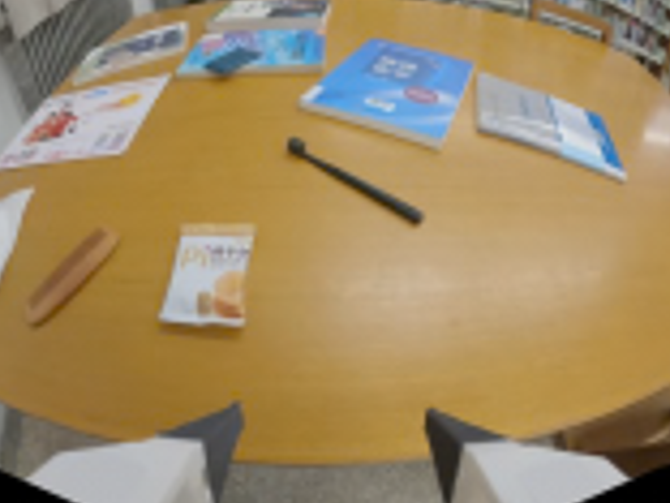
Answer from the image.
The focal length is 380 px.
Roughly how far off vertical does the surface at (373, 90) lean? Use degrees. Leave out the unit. 90
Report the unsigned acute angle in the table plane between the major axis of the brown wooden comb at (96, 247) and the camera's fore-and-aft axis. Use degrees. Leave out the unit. 32
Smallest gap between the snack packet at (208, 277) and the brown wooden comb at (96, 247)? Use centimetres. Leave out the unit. 7.3
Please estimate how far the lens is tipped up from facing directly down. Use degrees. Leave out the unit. 36
